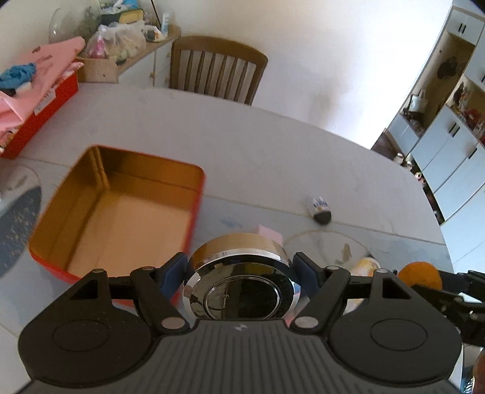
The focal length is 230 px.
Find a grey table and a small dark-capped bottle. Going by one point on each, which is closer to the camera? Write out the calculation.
Grey table: pixel (272, 151), depth ≈ 44.4 cm
Small dark-capped bottle: pixel (319, 209), depth ≈ 36.0 cm
Depths: 36.0 < 44.4
Closer to the camera: small dark-capped bottle
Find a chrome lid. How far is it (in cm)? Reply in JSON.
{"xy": [239, 282], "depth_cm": 11.9}
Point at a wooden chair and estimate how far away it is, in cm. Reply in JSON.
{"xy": [218, 46], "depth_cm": 86.4}
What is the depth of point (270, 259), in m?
0.118
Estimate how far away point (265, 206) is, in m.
0.358
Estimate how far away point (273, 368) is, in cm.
4.1
